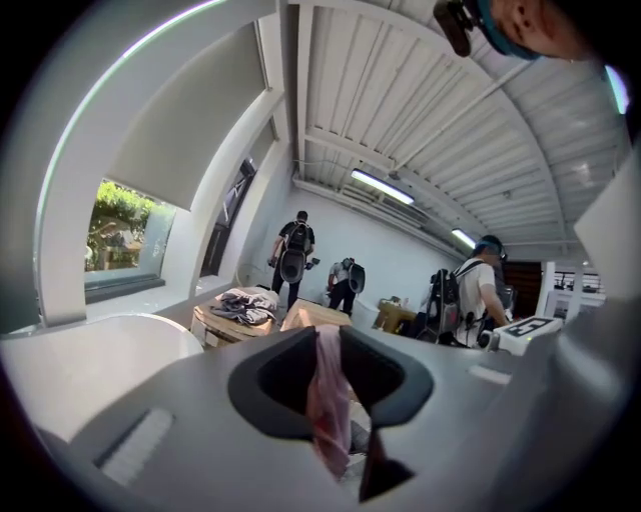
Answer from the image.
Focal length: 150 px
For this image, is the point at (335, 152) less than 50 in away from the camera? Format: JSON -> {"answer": false}
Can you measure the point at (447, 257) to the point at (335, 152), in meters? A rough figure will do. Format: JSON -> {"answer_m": 4.35}
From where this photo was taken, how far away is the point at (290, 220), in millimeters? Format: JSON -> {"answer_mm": 3319}
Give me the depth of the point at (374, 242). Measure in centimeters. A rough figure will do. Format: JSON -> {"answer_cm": 358}
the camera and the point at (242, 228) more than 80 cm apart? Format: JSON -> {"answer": true}
